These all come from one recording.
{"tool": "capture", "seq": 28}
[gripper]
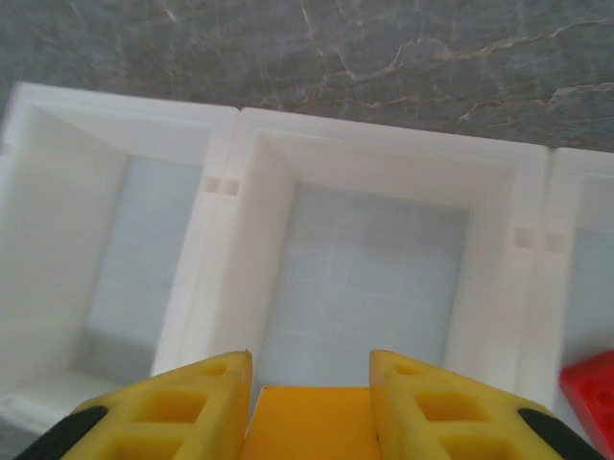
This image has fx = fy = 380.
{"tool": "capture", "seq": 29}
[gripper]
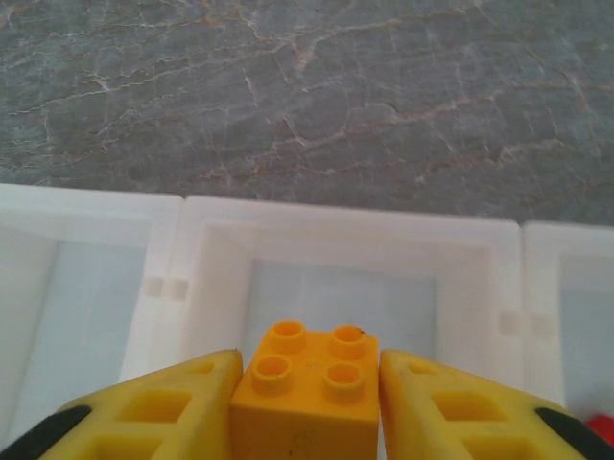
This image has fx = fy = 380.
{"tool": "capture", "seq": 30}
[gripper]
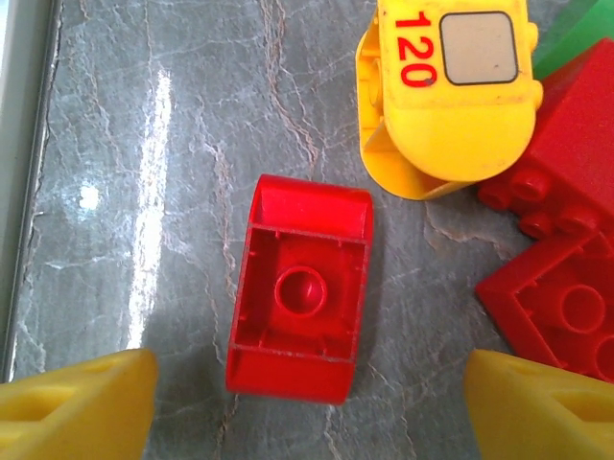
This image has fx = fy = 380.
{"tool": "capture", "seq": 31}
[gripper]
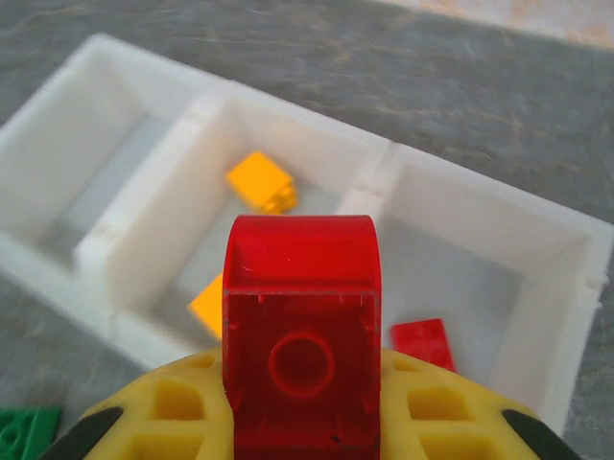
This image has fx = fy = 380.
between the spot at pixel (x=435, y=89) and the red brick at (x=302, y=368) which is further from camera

the spot at pixel (x=435, y=89)

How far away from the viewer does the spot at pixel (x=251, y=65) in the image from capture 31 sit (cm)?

around 36.0 centimeters

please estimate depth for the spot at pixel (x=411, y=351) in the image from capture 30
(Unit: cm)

around 11.7 centimeters

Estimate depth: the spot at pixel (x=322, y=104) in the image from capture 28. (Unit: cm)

around 23.7 centimeters

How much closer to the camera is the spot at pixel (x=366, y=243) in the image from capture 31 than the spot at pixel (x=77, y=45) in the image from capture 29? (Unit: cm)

18.7 centimeters

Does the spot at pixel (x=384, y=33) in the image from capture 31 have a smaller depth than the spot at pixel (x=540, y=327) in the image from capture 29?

no

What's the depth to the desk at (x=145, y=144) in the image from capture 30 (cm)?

around 11.7 centimeters

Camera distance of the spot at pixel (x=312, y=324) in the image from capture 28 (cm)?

around 21.3 centimeters

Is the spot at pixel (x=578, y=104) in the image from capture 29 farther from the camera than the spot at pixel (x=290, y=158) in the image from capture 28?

yes

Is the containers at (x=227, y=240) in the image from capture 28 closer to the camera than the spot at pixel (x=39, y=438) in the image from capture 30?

no

